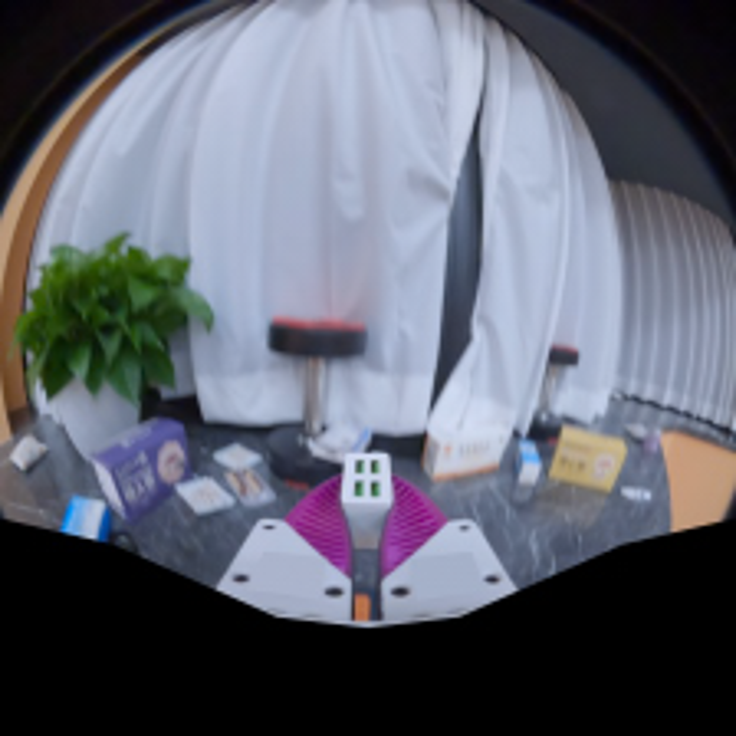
Could you check if the spot at pixel (570,517) is closer to the camera than 600 mm?

yes

Am I right that the spot at pixel (593,290) is closer to the camera than the spot at pixel (323,405), or not?

no

Tell me the distance between the camera and the spot at pixel (202,336). Give it in mm.

467

Give me the range from the camera to the spot at pixel (481,172). Give it in mm.

489

Camera distance of the spot at pixel (461,379), in mm?

551

So how far away from us is the spot at pixel (133,326) in this picture, in mm?

304

How far is the spot at pixel (593,290) away from the spot at pixel (202,336), in mm?

1129

